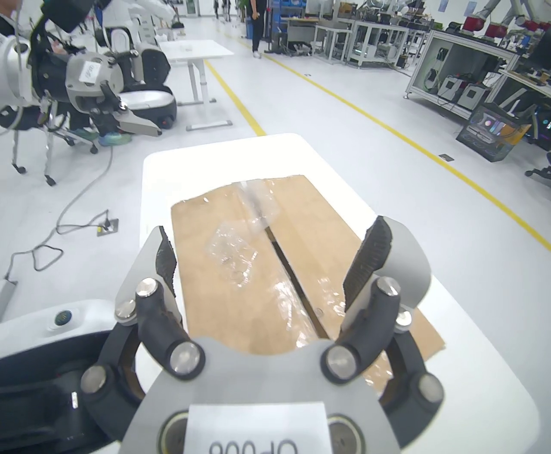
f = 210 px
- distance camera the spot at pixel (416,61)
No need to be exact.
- 4.5 meters
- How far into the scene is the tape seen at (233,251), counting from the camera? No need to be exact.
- 0.3 meters
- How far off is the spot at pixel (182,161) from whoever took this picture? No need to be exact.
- 0.7 meters
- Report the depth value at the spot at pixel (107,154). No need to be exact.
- 1.7 meters
